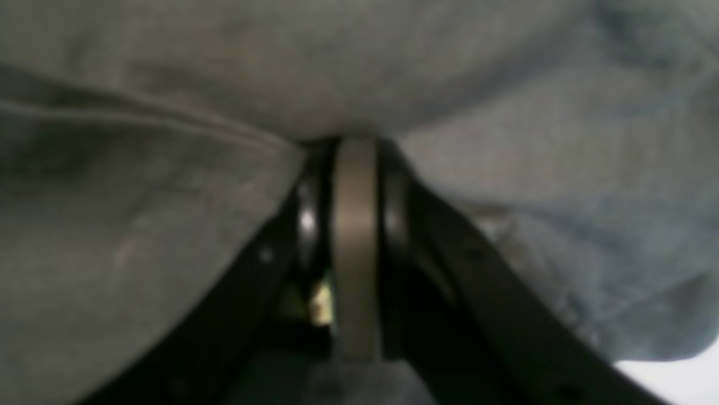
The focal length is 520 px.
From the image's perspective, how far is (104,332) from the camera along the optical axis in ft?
0.380

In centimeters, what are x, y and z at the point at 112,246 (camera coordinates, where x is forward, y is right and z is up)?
(11.3, -5.4, -1.0)

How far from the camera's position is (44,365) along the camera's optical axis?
4.52 inches

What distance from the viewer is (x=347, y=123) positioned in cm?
11.2

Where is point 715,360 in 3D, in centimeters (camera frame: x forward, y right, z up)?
(20.6, 14.3, -6.4)

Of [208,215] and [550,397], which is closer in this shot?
[550,397]

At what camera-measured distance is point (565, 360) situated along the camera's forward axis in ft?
0.198

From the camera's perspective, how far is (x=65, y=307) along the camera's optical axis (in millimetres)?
113

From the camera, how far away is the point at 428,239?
86mm

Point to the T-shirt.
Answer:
(133, 14)

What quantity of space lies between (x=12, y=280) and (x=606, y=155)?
136 millimetres

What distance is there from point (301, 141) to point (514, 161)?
4.9 centimetres

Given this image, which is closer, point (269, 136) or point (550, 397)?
point (550, 397)

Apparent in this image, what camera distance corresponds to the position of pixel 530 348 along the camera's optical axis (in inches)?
2.47

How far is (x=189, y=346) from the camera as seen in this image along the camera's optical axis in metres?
0.063

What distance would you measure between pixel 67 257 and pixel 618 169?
127mm
